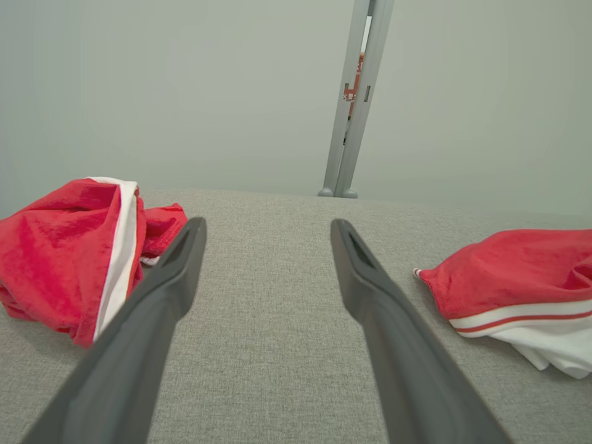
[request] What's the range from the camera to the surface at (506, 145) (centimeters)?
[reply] 78.9 centimeters.
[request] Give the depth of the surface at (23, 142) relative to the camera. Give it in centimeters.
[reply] 63.7 centimeters.
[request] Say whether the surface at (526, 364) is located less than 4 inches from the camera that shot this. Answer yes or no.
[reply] No.
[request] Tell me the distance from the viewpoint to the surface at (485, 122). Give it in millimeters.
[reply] 753 millimeters.
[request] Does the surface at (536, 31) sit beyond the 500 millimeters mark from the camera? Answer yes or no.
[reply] Yes.
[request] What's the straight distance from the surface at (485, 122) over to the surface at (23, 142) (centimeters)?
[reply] 111.3 centimeters.
